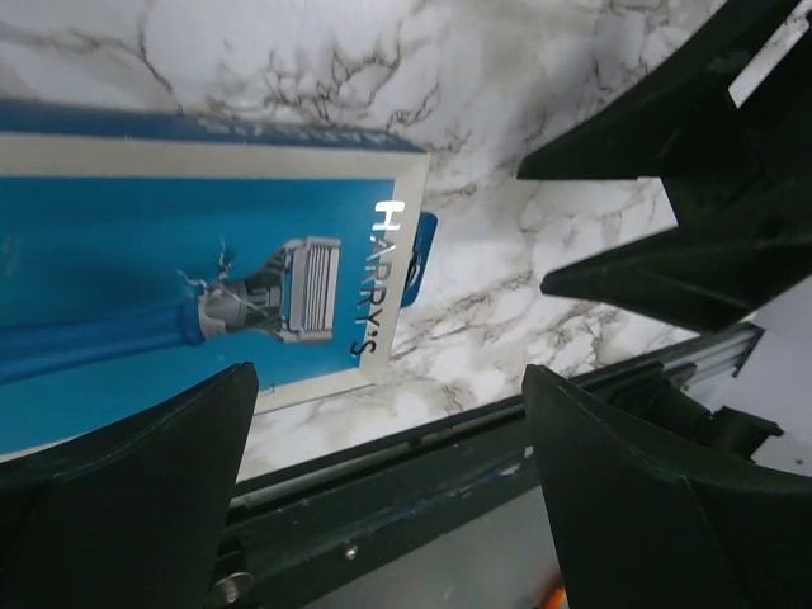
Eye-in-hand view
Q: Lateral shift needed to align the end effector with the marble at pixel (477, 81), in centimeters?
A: 3.8 cm to the right
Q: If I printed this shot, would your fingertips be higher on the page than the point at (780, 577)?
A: yes
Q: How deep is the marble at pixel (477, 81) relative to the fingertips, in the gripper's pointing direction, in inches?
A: 5.8 in
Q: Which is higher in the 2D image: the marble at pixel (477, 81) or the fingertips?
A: the marble at pixel (477, 81)
